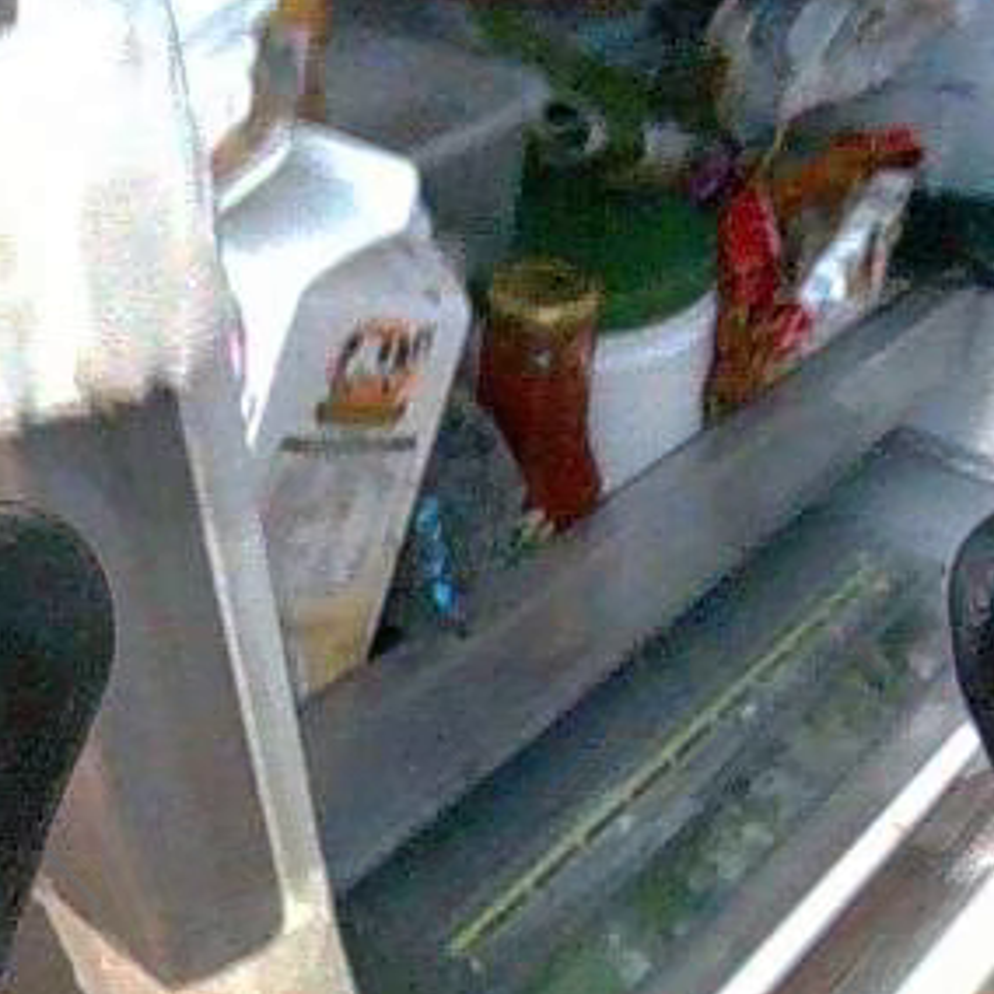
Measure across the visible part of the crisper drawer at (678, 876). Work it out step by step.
Physical span ≈ 12.9 cm
Endpoints: (529, 745), (789, 975)
Span in the image = √((789 − 529)² + (975 − 745)²) = 347 px
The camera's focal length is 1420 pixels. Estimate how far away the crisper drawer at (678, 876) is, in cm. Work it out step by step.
Depth = focal length × physical span / span in the image = 1420 × 12.9 / 347 = 52.8 cm
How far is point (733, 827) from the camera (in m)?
0.551
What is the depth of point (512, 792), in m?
0.549
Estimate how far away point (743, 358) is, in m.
0.552
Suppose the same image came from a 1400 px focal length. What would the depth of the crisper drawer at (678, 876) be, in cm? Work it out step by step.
Depth = focal length × physical span / span in the image = 1400 × 12.9 / 347 = 52.0 cm
